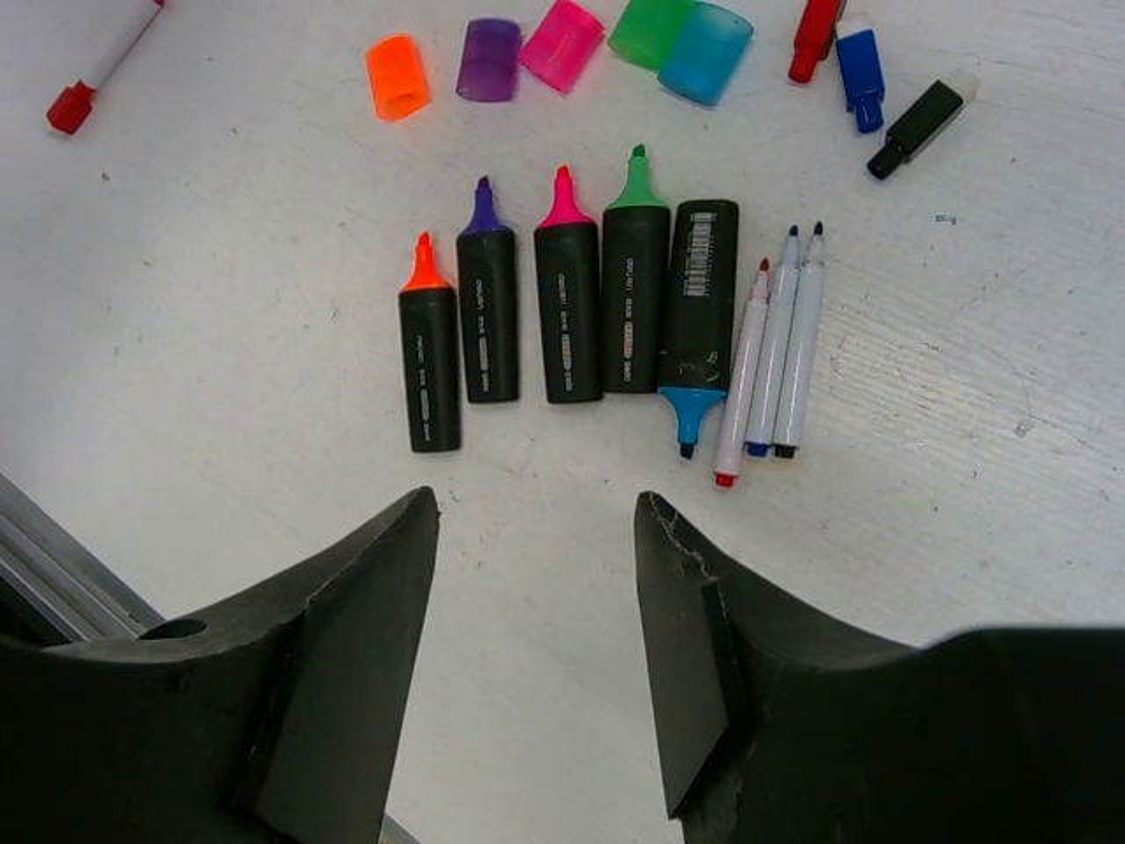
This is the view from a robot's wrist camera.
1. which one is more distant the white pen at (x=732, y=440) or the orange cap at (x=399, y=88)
the orange cap
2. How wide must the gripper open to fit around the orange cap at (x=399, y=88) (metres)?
0.025m
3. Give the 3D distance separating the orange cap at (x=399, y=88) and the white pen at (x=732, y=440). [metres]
0.220m
